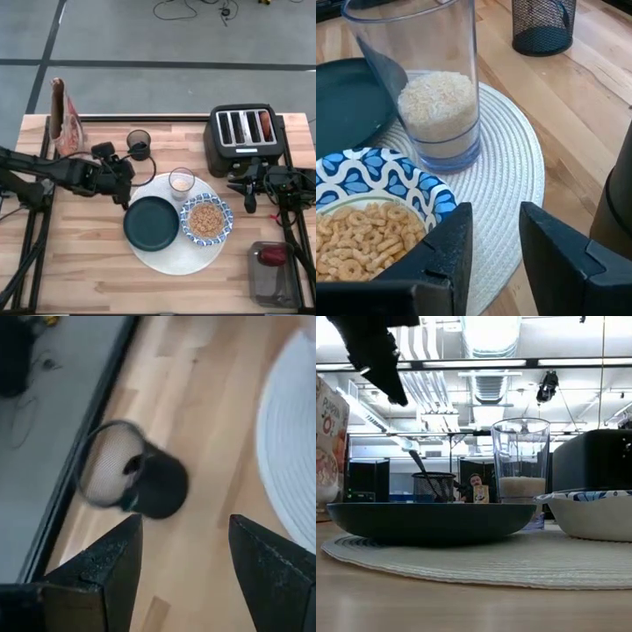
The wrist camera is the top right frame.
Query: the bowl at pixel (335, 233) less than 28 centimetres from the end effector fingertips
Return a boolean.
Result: true
